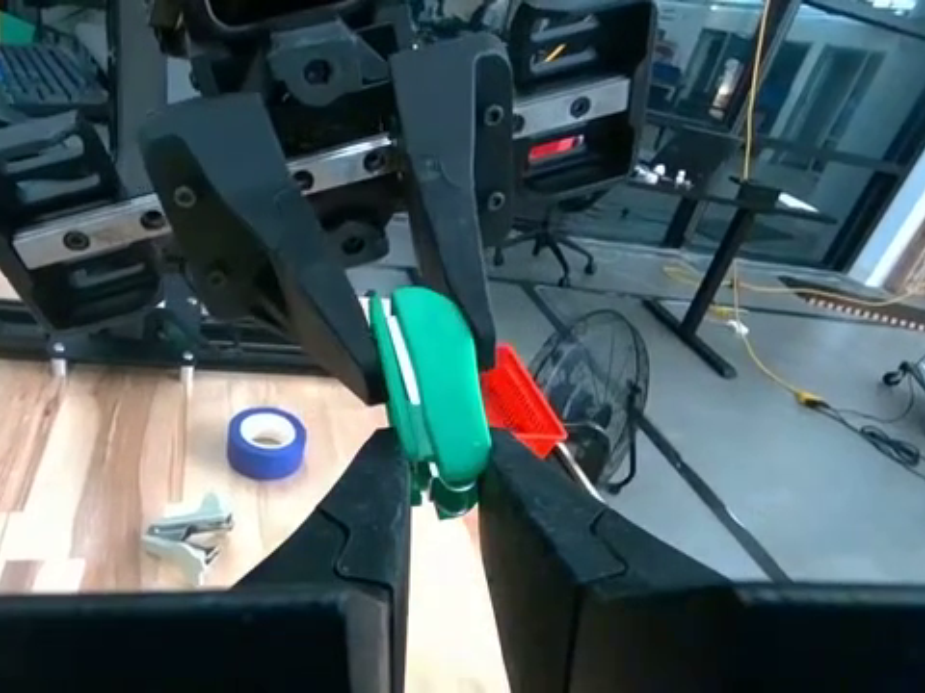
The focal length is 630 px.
Would the blue tape roll @ x=264, y=430 make it through a 0.024 meters-wide passage? Yes or no? No.
distance camera the blue tape roll @ x=264, y=430 About 0.502 meters from the camera.
